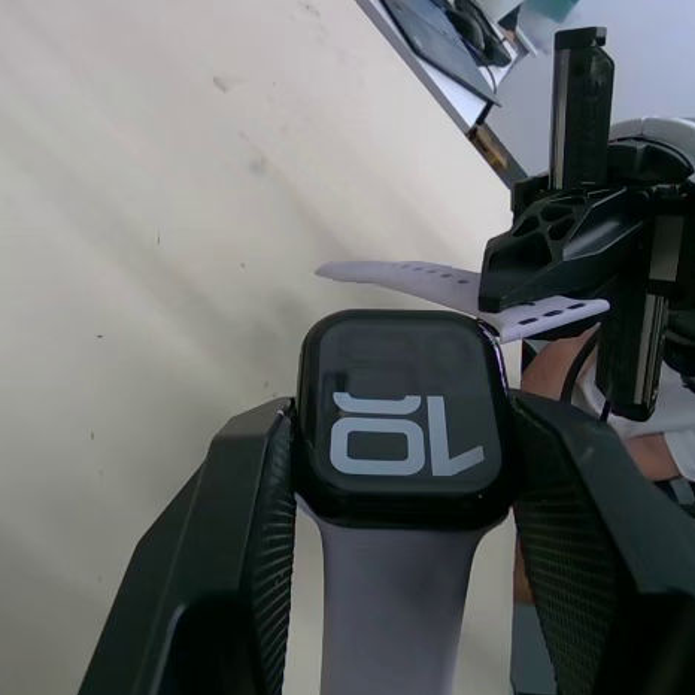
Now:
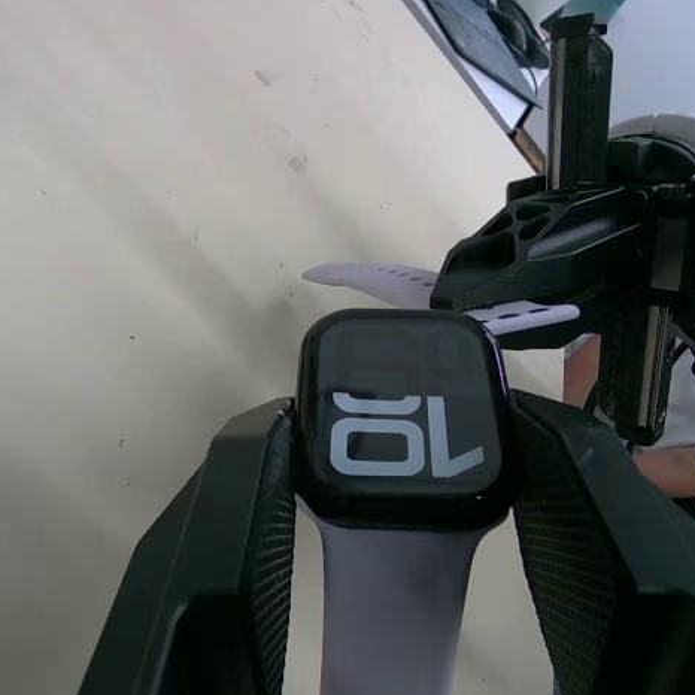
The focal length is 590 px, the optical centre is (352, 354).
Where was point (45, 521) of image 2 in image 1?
[17, 522]
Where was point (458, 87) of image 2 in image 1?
[418, 88]
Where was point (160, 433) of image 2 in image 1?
[129, 433]
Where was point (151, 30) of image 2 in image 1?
[107, 38]
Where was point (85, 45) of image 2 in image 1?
[41, 54]
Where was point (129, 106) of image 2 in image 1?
[87, 114]
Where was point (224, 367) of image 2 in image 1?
[190, 368]
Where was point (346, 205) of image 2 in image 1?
[308, 206]
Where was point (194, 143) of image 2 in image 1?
[154, 150]
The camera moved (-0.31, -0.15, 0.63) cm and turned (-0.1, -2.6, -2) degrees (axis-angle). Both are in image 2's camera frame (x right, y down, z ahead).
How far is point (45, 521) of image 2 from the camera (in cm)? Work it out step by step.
In image 1: (17, 522)
Lens distortion: small
Without the rotation = (17, 522) rotated by (0.1, 2.6, 2) degrees = (46, 506)
Parallax in y = 506 - 521 = -15 px
Pixels from centre = 506 - 354 = 152 px
Depth = (focal length * move down - pixels from centre * move ahead) / parallax = (590 * (-0.15) - 152 * 0.63) / (-15) = (-88.5 - 95.76) / (-15) = -184.26 / (-15) = 12.3 cm
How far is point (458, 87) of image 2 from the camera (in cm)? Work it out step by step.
In image 1: (418, 88)
Lens distortion: small
Without the rotation = (418, 88) rotated by (0.1, 2.6, 2) degrees = (455, 88)
Parallax in x = 455 - 458 = -3 px, too small to triangulate
Depth by eye ≈ 51.9 cm
